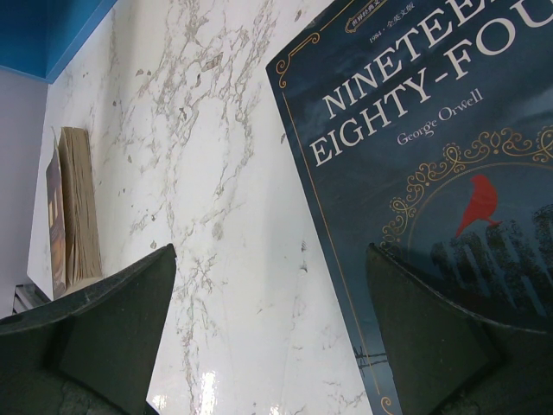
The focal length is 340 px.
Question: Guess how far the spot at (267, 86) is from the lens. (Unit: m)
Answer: 0.229 m

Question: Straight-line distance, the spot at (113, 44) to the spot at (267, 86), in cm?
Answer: 28.7 cm

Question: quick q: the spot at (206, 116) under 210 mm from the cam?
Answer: no

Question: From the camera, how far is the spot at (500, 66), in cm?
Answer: 12.3 cm

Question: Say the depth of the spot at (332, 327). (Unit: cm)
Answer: 18.4 cm

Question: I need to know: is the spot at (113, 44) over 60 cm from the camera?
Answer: no

